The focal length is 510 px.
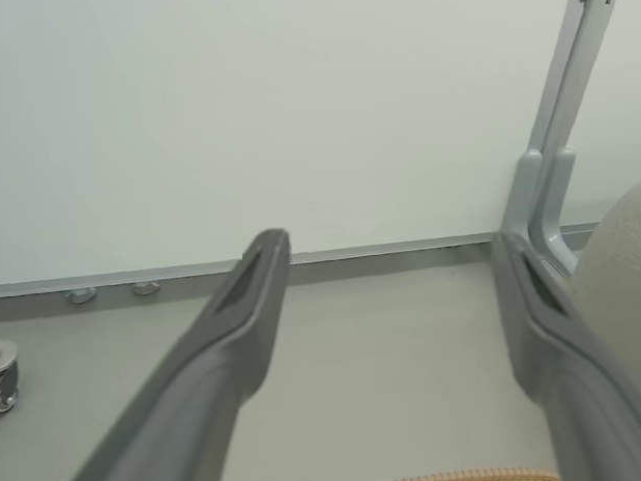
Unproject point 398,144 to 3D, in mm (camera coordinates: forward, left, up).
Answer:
(702, -110, 134)

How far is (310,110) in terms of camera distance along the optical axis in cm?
64.4

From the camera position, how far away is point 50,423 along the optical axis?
615 millimetres

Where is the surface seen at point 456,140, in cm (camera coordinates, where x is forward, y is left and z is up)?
(72.2, -19.9, 14.6)

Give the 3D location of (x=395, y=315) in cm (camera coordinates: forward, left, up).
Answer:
(78.5, -11.7, -11.6)

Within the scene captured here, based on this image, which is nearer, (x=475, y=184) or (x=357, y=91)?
(x=357, y=91)

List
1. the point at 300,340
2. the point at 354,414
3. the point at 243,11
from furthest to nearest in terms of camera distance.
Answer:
the point at 300,340 > the point at 354,414 > the point at 243,11

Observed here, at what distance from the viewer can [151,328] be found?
74.5cm

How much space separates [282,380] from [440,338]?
24.1cm

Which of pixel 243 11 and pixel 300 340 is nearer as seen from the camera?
pixel 243 11

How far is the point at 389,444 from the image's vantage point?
604mm

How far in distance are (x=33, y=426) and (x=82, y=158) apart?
12.23 inches

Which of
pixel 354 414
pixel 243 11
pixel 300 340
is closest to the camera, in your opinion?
pixel 243 11

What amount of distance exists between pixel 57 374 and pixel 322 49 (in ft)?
1.705

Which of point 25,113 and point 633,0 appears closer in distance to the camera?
point 25,113

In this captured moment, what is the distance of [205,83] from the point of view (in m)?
0.596

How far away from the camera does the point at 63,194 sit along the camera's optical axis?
632mm

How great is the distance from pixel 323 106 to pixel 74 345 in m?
0.457

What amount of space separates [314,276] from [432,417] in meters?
0.310

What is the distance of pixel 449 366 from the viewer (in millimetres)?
703

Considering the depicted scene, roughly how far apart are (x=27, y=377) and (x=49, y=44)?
0.402 meters

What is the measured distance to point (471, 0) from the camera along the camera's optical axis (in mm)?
611

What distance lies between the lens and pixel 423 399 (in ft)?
2.158
